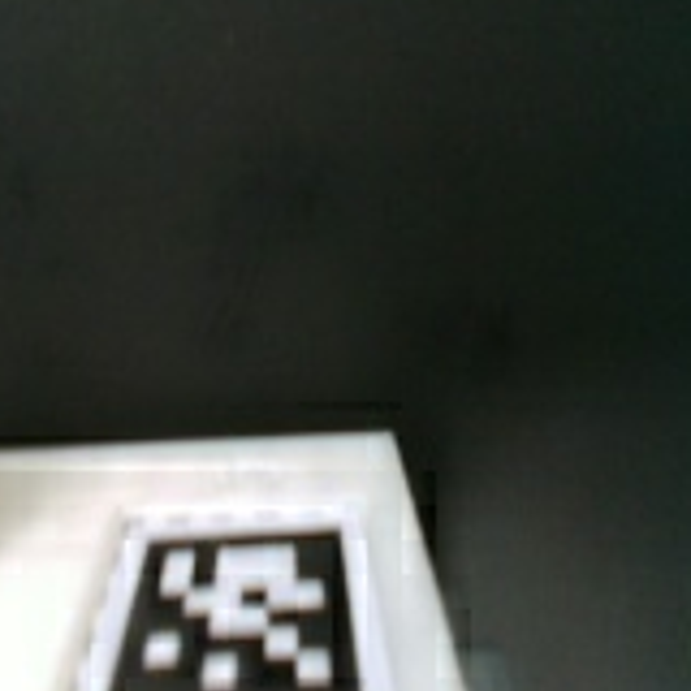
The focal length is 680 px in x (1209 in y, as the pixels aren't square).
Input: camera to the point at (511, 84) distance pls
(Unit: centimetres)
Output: 9.3cm.
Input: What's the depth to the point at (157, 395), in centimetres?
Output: 9.3cm.
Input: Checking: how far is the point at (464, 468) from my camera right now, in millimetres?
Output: 99mm.
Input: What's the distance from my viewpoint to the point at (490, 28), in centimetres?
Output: 9.1cm.
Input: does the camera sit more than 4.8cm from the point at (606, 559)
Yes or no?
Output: Yes.
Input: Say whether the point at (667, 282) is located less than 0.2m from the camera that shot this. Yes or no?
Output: Yes.
